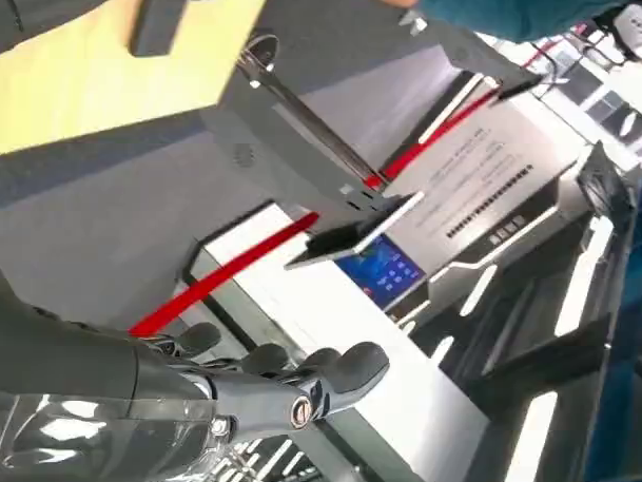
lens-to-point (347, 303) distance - 11 ft
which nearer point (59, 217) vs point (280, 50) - point (59, 217)
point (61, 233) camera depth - 6 ft
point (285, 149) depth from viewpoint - 5 ft
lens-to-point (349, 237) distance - 5 ft
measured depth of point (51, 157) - 5 ft
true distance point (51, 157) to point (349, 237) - 4 ft
